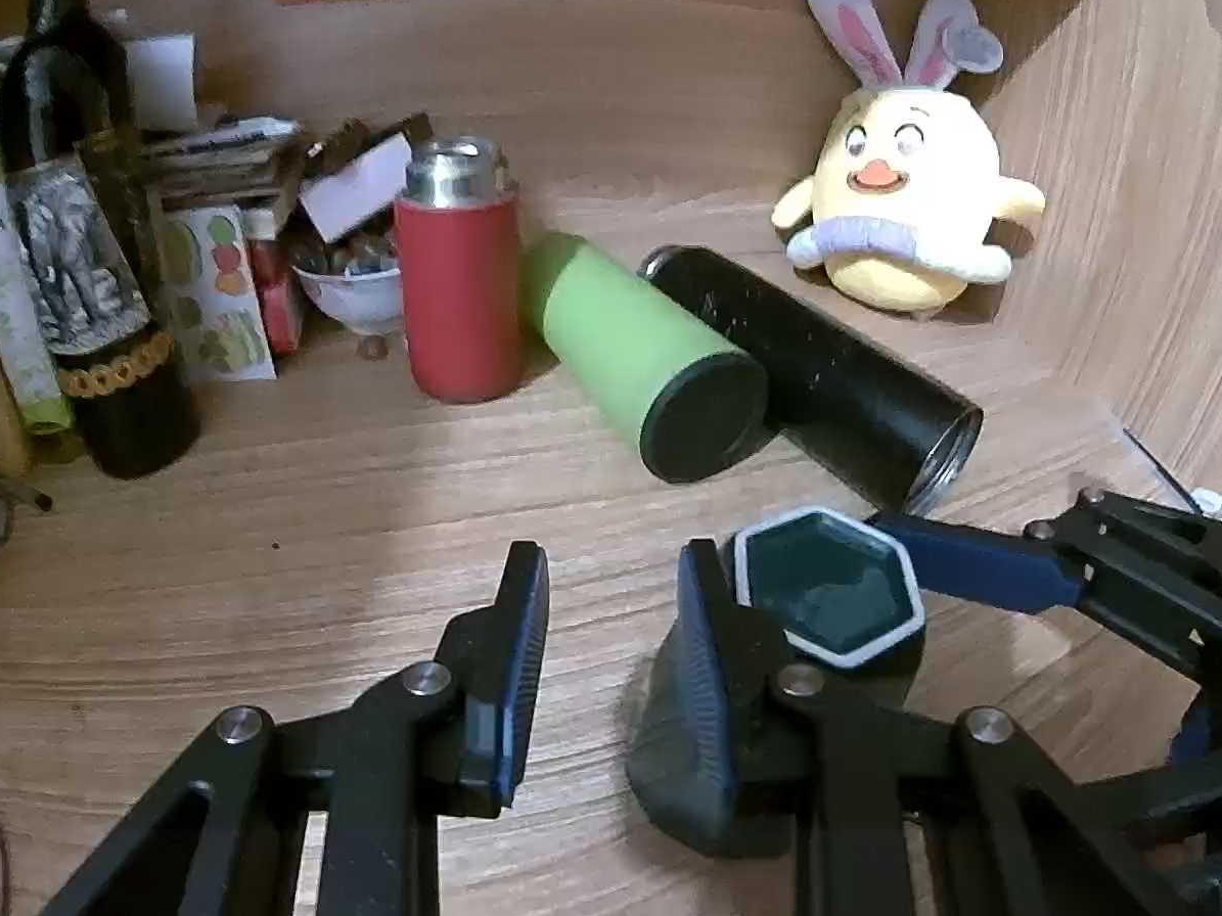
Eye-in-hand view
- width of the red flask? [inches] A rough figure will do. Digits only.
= 2
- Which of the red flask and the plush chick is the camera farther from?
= plush chick
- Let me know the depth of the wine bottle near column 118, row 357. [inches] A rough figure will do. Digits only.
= 9
